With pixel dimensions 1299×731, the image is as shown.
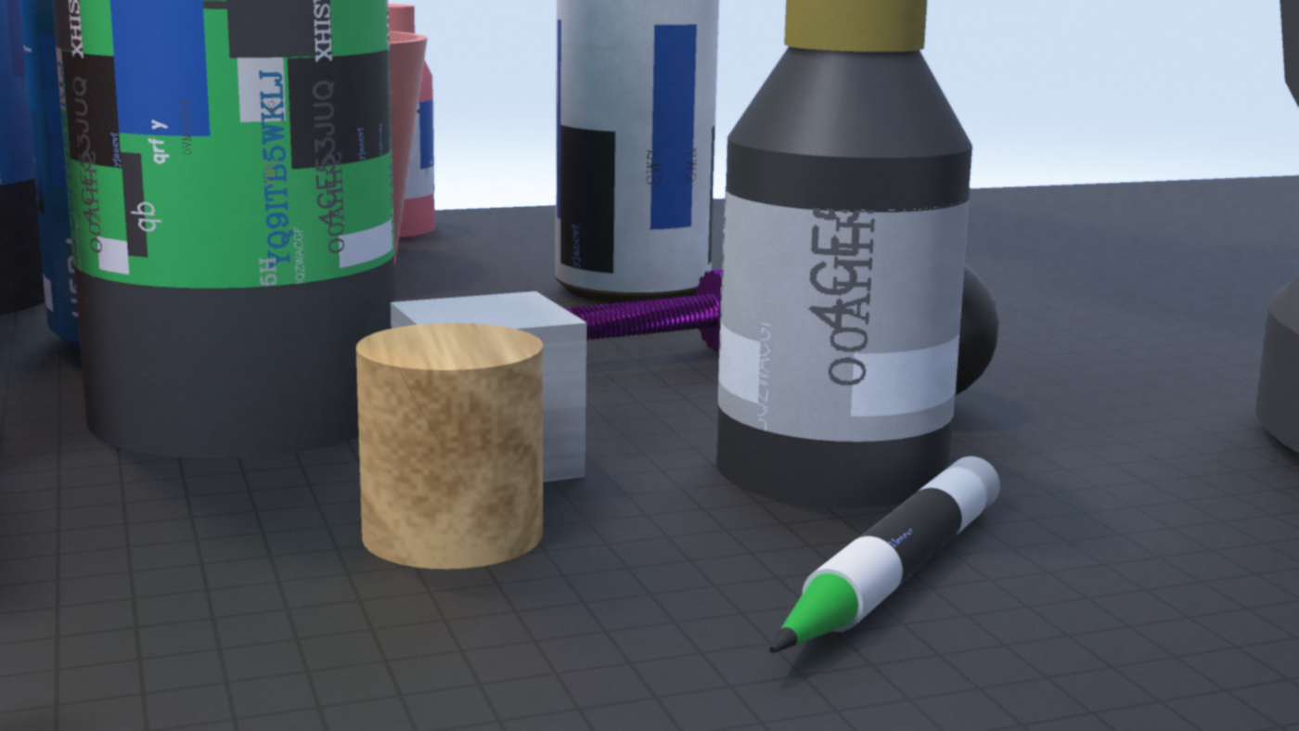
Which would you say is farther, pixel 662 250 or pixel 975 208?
pixel 975 208

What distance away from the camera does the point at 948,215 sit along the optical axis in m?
0.33

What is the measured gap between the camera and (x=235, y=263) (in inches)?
13.78

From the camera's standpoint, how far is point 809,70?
1.074ft

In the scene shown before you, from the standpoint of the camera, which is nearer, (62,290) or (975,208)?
(62,290)

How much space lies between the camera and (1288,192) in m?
0.78

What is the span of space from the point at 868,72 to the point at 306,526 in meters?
0.15

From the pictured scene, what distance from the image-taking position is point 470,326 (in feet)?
1.06

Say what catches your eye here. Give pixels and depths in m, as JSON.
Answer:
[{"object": "marker", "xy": [889, 552], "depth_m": 0.287}, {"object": "cylinder", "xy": [450, 443], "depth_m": 0.295}]

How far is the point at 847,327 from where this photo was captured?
1.074 ft

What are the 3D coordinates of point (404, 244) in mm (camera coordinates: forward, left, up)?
(608, 95, 47)

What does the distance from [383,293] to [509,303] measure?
0.04 m

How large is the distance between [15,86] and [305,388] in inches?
7.32

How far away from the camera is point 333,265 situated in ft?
1.19

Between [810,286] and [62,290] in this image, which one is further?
[62,290]

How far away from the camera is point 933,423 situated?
34.2cm

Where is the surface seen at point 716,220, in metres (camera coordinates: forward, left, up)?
(0.672, -0.029, 0.062)

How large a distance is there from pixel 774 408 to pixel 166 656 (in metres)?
0.14
